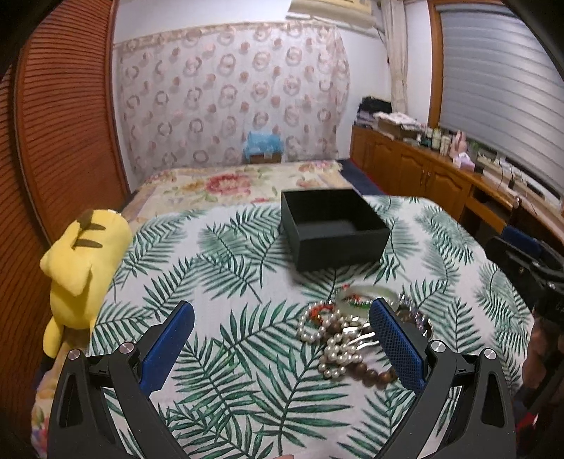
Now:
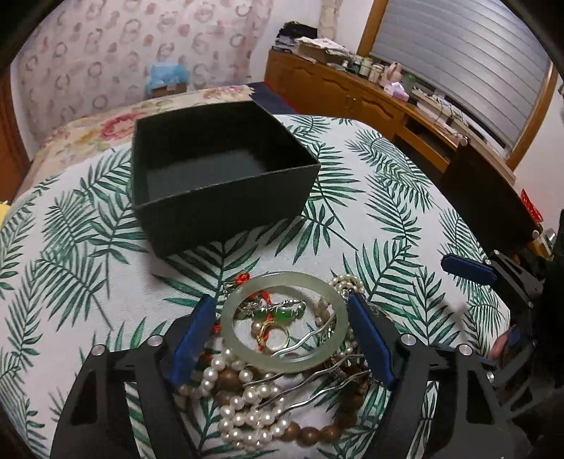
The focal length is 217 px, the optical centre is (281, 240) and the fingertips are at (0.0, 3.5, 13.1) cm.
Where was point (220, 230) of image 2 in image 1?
[335, 262]
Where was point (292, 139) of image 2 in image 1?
[375, 215]
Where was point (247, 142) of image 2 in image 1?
[348, 214]
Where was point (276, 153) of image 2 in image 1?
[364, 222]
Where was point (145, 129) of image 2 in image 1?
[288, 201]
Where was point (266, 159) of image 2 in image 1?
[358, 225]
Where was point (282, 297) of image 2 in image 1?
[366, 299]
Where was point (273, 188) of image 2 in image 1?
[366, 241]
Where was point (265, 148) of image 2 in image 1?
[358, 218]
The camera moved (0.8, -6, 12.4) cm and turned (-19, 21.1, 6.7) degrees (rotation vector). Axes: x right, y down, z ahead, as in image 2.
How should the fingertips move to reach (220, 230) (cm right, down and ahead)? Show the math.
Match in image 1: (335, 262)
Lens distortion: small
With the camera's turn undone = (335, 262) rotated by (19, -21.1, -6.7) degrees = (251, 187)
Parallax in y = 187 − 230 = -43 px
Pixels from centre = 187 − 240 = -53 px
Depth = (focal length × move down − pixels from centre × move ahead) / parallax = (217 × (-6) − (-53) × 12.4) / (-43) = (-1302 − (-657.2)) / (-43) = -644.8 / (-43) = 15.0 cm
Right of the camera ≈ -4.4 cm
Down from the camera ≈ -0.7 cm
Offset = (right, down, depth) − fingertips = (-4.4, -0.7, 15.0) − (0.0, 3.5, 13.1) = (-4.4, -4.2, 1.9) cm
Would the fingertips close on that exact spot? no
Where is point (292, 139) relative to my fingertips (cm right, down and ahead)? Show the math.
Match in image 1: (375, 215)
Lens distortion: small
With the camera's turn undone = (375, 215) rotated by (19, -21.1, -6.7) degrees = (286, 135)
Parallax in x = 286 − 292 = -6 px, too small to triangulate
Depth ≈ 16.6 cm
Right of the camera ≈ 0.9 cm
Down from the camera ≈ -8.3 cm
Offset = (right, down, depth) − fingertips = (0.9, -8.3, 16.6) − (0.0, 3.5, 13.1) = (0.9, -11.8, 3.5) cm
Would the fingertips close on that exact spot? no
